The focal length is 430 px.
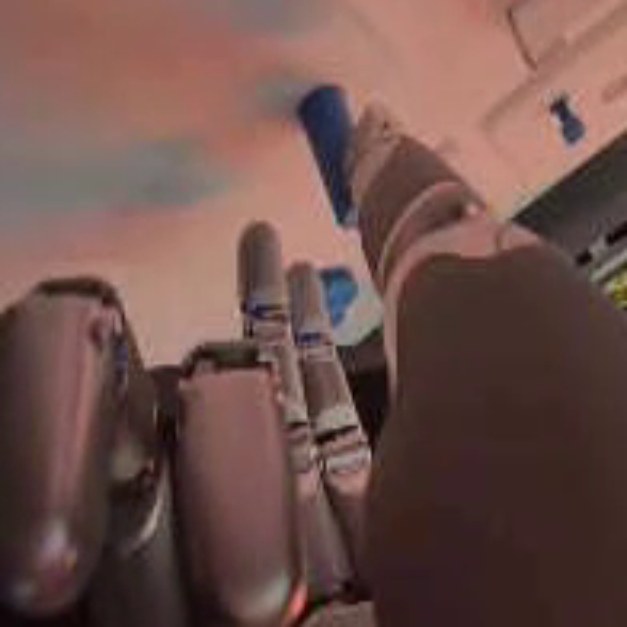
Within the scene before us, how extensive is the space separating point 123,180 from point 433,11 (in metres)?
0.12

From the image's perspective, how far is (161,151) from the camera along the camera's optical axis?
0.469ft

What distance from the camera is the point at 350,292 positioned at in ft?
1.00

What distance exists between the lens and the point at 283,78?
0.14 meters

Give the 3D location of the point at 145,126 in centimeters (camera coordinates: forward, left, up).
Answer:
(13.2, 5.5, 4.7)

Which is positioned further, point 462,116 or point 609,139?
point 609,139

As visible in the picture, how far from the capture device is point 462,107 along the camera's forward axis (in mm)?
191

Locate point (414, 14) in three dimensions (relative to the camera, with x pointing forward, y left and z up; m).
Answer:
(0.137, -0.031, 0.085)

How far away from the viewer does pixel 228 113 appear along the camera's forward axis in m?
0.14

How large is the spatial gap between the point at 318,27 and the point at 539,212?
31.7cm

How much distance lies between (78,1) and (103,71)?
0.78 inches

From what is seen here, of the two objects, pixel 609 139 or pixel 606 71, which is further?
pixel 609 139

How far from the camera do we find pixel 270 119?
15.3cm

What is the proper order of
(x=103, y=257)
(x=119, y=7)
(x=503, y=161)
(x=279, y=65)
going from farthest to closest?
(x=503, y=161)
(x=103, y=257)
(x=279, y=65)
(x=119, y=7)

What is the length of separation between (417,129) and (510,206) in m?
0.16

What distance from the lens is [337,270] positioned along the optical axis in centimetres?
28.9

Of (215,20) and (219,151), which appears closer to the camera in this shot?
(215,20)

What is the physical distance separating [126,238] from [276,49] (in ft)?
0.28

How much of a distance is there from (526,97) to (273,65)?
0.14 m

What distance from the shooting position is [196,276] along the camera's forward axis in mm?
219

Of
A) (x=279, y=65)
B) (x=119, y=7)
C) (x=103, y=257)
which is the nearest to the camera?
(x=119, y=7)

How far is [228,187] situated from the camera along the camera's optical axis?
17.4 centimetres

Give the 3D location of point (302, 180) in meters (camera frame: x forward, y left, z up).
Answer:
(0.192, 0.006, 0.047)
